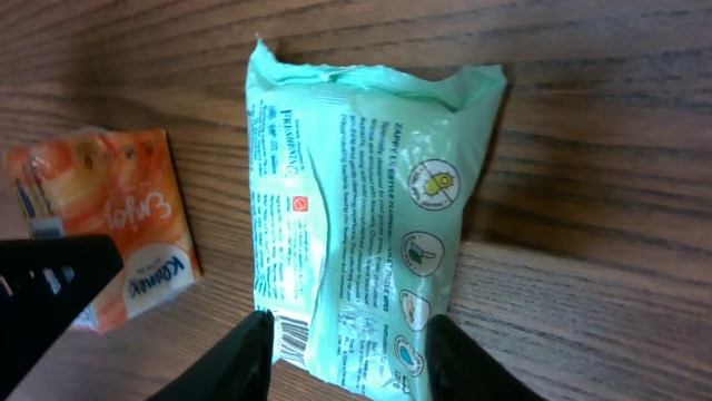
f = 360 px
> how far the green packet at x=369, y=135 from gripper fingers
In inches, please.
2.0 in.
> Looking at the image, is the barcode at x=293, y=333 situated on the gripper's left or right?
Left.
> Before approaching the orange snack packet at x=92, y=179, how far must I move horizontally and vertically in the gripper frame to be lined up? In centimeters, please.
Left 9.8 cm, up 2.2 cm.
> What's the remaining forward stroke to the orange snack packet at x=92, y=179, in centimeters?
5.3 cm.
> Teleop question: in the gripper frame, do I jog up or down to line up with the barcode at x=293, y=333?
Down.
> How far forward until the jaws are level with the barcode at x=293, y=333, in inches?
1.3 in.
